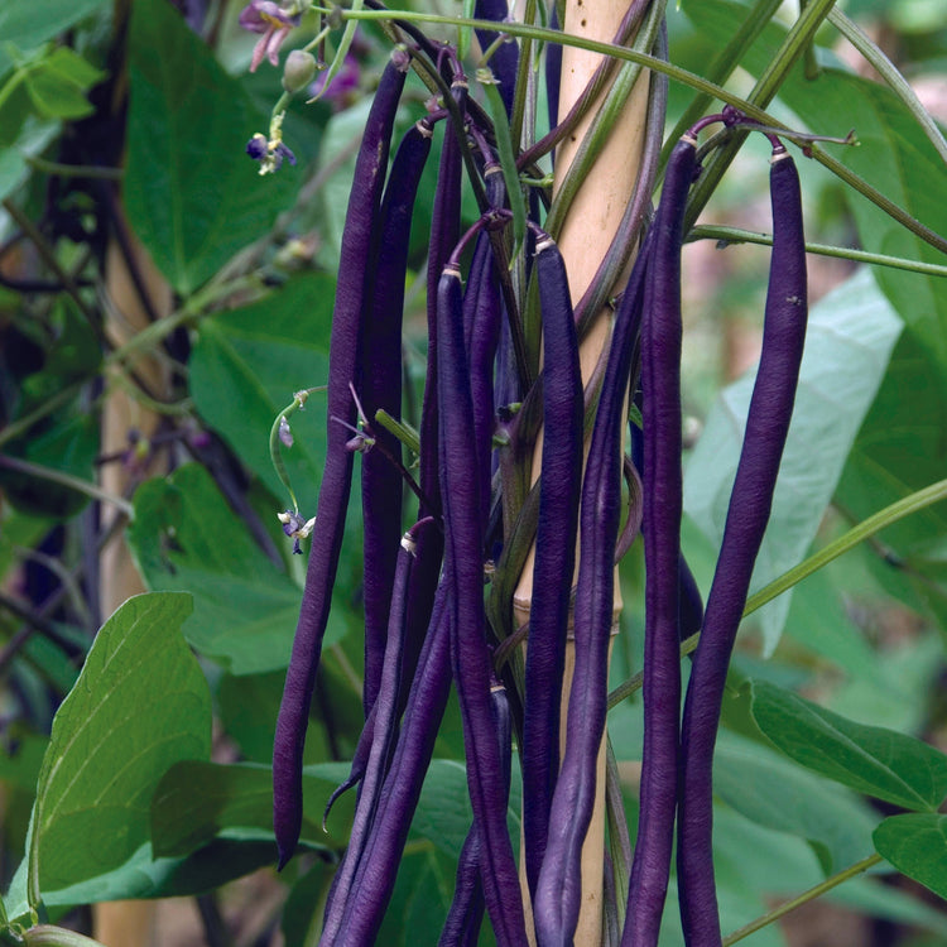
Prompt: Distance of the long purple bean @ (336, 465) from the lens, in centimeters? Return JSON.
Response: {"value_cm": 38.0}

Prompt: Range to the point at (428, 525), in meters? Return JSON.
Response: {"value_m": 0.382}

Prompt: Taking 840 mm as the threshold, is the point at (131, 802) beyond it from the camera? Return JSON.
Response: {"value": false}

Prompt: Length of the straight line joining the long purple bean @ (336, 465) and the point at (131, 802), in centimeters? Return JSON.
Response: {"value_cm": 14.1}

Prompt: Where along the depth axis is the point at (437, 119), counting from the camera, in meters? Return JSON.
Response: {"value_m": 0.373}

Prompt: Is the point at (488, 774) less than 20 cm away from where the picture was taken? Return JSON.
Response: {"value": false}

